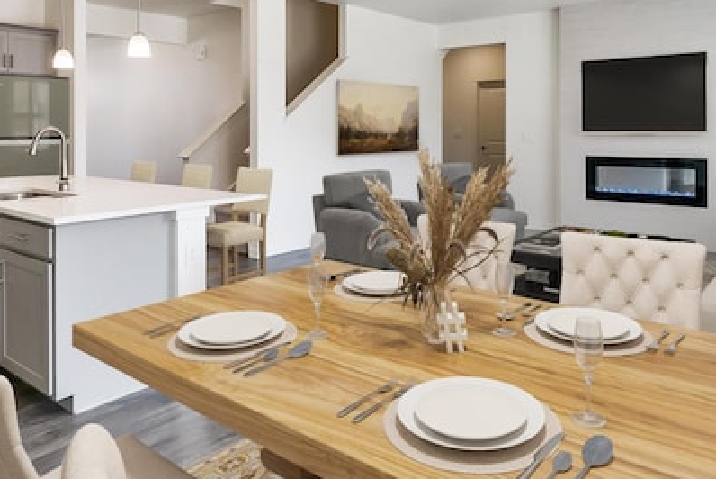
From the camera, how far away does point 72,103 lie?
5.99 metres

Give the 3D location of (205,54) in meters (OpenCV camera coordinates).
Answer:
(-1.92, -2.36, 7.59)

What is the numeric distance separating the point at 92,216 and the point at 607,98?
549 centimetres

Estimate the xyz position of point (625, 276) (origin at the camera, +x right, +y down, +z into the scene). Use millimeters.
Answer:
(881, 120, 1922)

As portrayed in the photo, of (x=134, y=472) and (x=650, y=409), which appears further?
(x=134, y=472)

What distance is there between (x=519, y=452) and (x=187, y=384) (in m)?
0.68

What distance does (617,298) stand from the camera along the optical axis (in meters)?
1.94

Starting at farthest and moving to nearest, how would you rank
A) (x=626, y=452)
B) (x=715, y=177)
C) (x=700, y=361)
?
(x=715, y=177), (x=700, y=361), (x=626, y=452)

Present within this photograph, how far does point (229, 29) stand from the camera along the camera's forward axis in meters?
7.32

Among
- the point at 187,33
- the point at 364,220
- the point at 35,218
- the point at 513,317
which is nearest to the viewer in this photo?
the point at 513,317

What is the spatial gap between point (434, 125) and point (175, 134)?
3.49 meters

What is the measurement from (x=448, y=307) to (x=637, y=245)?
88cm

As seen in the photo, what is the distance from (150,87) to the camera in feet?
26.0

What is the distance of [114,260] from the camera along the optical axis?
2927 millimetres

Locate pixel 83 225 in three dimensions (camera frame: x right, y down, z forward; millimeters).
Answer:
(-1213, -71, 2779)

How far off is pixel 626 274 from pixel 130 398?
7.60ft

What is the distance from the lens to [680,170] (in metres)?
5.91

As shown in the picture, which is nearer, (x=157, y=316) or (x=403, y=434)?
(x=403, y=434)

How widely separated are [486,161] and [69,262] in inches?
292

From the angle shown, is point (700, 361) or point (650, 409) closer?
point (650, 409)

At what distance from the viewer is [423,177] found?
1.34 meters

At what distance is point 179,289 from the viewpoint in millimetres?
3187

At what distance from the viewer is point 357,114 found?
6.92 m
